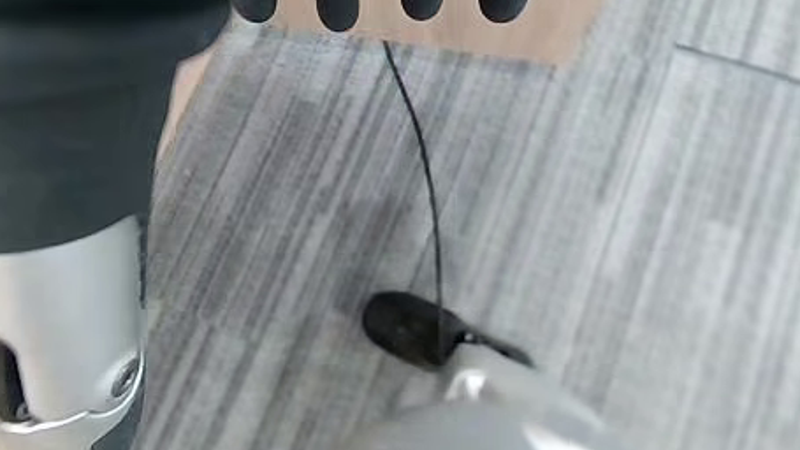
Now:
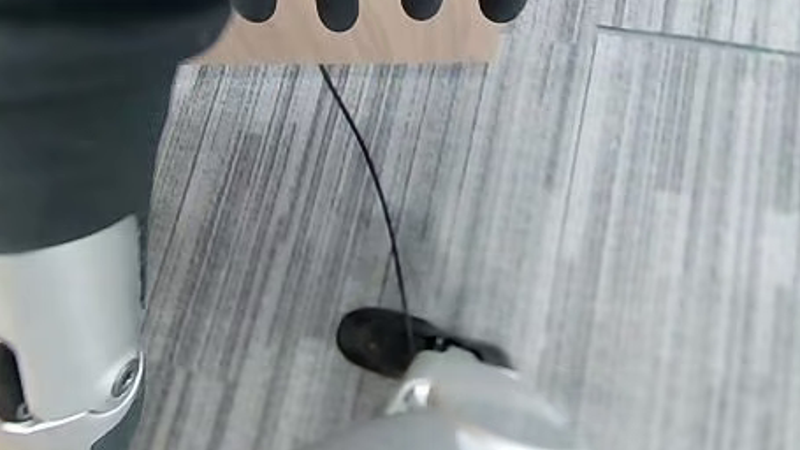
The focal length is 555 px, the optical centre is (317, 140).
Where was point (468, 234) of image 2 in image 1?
[510, 235]
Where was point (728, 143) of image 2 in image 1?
[790, 183]
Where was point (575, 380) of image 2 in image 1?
[597, 396]
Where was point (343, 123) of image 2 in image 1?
[400, 104]
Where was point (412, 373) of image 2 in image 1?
[458, 363]
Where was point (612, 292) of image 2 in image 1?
[648, 314]
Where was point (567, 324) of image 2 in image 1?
[597, 338]
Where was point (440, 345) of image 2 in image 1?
[470, 340]
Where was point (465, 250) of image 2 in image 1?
[504, 250]
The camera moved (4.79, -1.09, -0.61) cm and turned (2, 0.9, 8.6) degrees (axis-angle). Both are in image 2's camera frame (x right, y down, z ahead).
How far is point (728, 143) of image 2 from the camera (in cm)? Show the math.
Same point in image 1: (790, 183)
Lens distortion: small
Without the rotation = (790, 183) rotated by (-2, -0.9, -8.6) degrees = (778, 132)
Parallax in x = 778 - 728 = 50 px
Pixels from centre = 778 - 317 = 461 px
Depth = (focal length × move right - pixels from centre × move ahead) / parallax = (555 × 4.79 - 461 × (-0.61)) / 50 = (2658.45 - (-281.21)) / 50 = 2939.66 / 50 = 58.8 cm
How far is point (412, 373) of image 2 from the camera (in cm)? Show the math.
Same point in image 1: (458, 363)
Lens distortion: small
Without the rotation = (458, 363) rotated by (-2, -0.9, -8.6) degrees = (484, 361)
Parallax in x = 484 - 412 = 72 px
Pixels from centre = 484 - 317 = 167 px
Depth = (focal length × move right - pixels from centre × move ahead) / parallax = (555 × 4.79 - 167 × (-0.61)) / 72 = (2658.45 - (-101.87)) / 72 = 2760.32 / 72 = 38.3 cm
